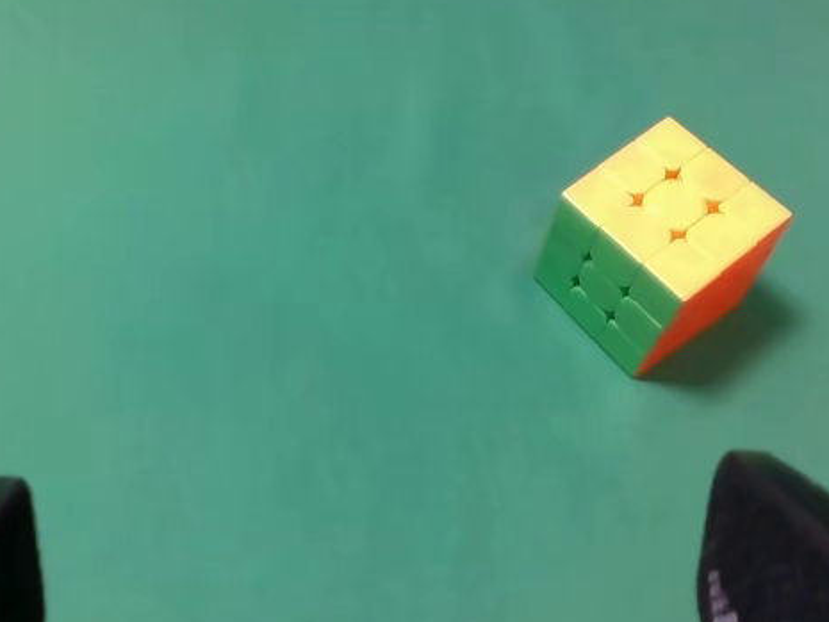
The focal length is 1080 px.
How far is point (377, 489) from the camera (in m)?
0.335
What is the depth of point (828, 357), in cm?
36.5
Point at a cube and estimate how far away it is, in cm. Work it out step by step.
Location: (662, 237)
Opposite edges: (576, 321), (731, 166)
Apparent size = sqrt((731 - 576)**2 + (321 - 166)**2) = 219 px
Physical size ~ 7.0 cm
Depth = focal length * physical size / apparent size = 1080 * 7.0 / 219 = 34.5 cm
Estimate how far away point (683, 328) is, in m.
0.348
